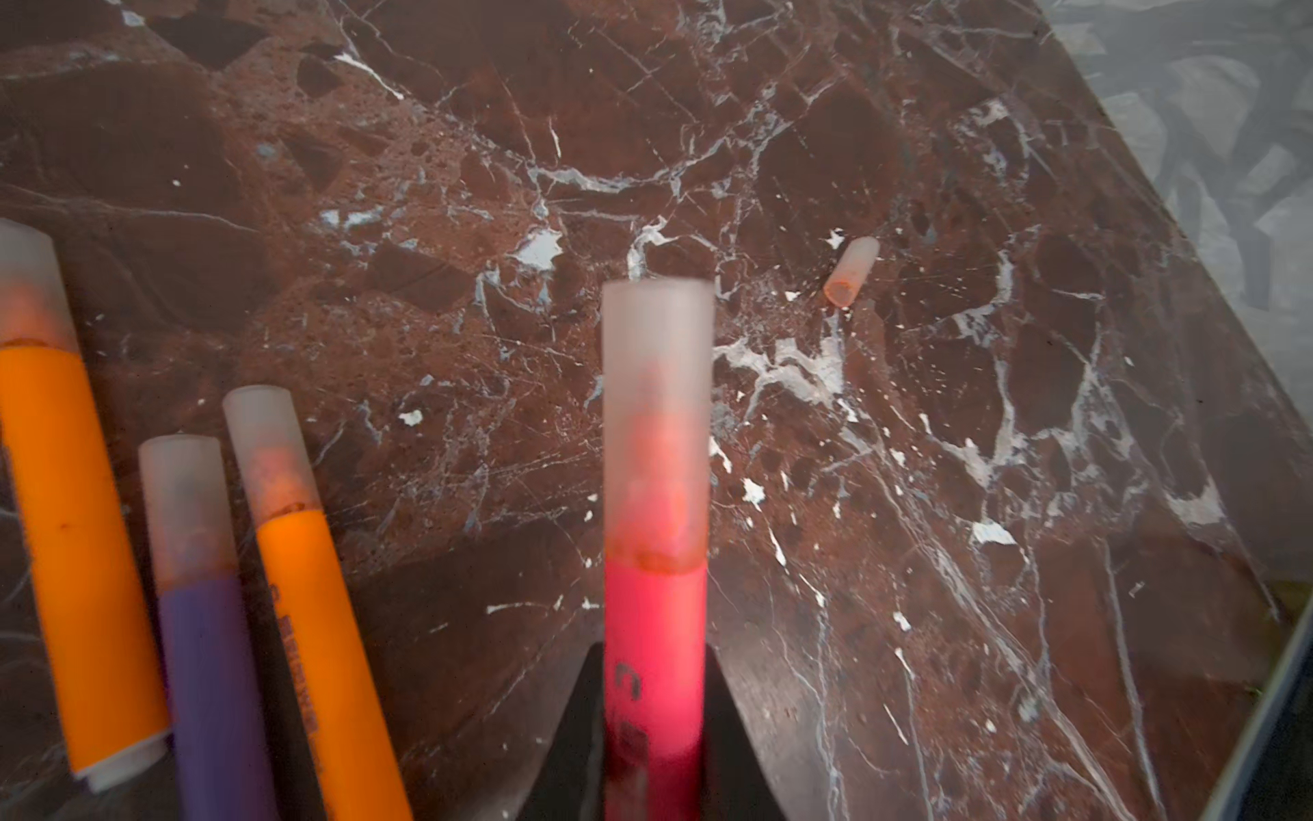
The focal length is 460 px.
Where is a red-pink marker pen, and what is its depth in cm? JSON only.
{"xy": [658, 315], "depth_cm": 5.2}
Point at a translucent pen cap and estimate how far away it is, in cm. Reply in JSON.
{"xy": [184, 486], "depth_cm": 11.7}
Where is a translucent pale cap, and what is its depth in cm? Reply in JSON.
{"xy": [262, 423], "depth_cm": 12.5}
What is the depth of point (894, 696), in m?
0.18
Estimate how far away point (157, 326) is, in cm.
13.4
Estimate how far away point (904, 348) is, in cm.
24.1
